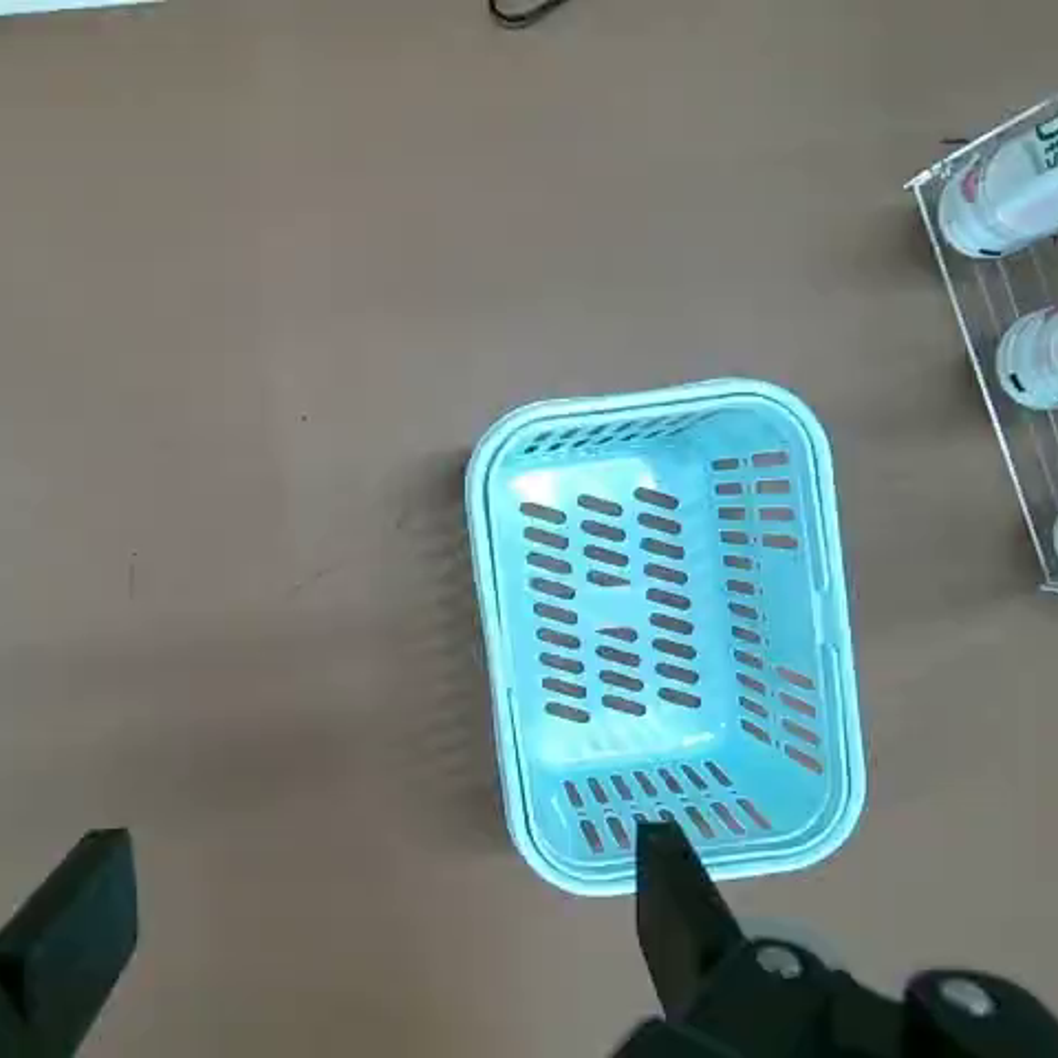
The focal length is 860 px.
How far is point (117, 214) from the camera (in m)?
0.597
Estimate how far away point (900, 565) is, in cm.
61.3
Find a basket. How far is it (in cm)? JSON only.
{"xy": [660, 545], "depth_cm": 60.7}
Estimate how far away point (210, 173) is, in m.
0.597
